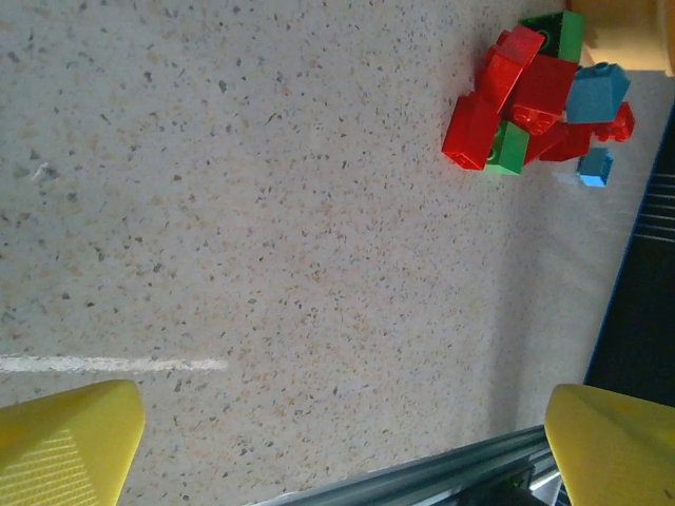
Input: Viewing the camera frame through a mirror by mistake, on which side of the gripper would the green lego located at (561, 26) seem to be, left or right?
Output: Left.
Input: Which of the green lego located at (561, 26) or the green brick located at (509, 147) has the larger y coordinate if y increases upward in the image?
Output: The green lego.
Input: If you swept your gaze across the photo from one side edge to the other, which edge, right or left, should you start from to reach the green lego located at (561, 26) as early as possible?
Output: Right.
